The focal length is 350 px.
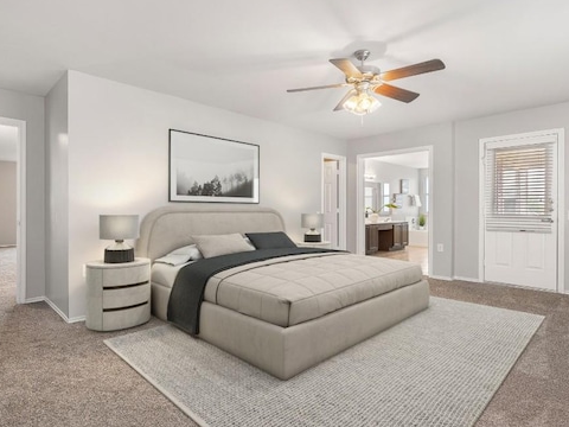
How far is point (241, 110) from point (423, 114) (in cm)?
265

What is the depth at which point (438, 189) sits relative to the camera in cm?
590

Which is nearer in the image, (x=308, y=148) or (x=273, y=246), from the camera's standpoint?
(x=273, y=246)

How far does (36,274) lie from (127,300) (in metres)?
1.80

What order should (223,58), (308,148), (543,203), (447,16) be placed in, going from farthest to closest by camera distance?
(308,148) > (543,203) > (223,58) > (447,16)

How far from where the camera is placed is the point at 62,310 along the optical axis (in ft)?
11.2

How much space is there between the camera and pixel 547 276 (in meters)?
5.06

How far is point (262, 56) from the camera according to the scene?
322 cm

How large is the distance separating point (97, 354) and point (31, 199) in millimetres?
2444

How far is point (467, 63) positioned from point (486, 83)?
2.43 feet

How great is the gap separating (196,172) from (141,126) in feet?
2.91

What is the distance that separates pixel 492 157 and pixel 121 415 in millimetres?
5732

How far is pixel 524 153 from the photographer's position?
524 centimetres

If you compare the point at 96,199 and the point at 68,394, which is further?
the point at 96,199

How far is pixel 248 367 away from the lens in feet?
7.82

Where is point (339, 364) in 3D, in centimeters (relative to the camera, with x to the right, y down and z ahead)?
(37, 106, 247)

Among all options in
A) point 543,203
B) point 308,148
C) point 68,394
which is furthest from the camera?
point 308,148

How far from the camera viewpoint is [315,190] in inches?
248

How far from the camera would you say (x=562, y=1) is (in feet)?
8.46

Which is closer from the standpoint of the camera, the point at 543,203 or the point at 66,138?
the point at 66,138

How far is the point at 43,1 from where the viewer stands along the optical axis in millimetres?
2259

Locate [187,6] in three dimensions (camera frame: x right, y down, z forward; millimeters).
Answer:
(-683, -1443, 2405)

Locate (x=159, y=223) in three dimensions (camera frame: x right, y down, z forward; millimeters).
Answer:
(-1433, 116, 3837)
